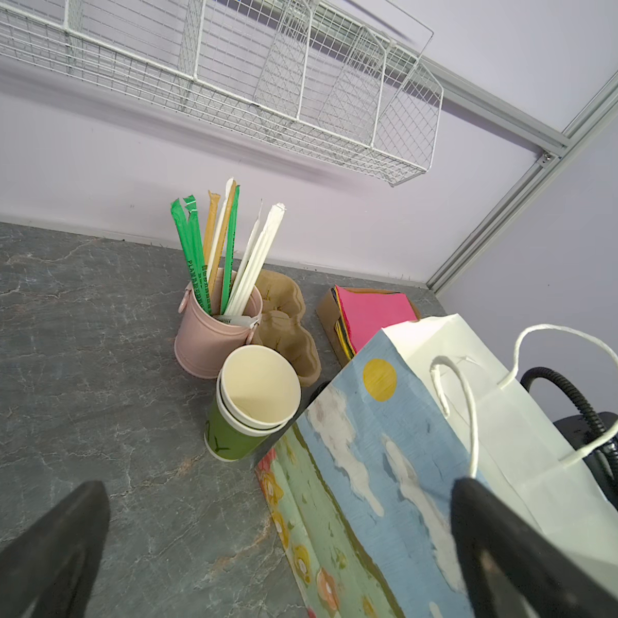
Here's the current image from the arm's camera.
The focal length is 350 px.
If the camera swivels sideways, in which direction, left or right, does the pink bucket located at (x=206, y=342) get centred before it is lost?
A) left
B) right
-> A
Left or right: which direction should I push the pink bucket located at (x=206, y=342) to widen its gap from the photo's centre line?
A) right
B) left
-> B
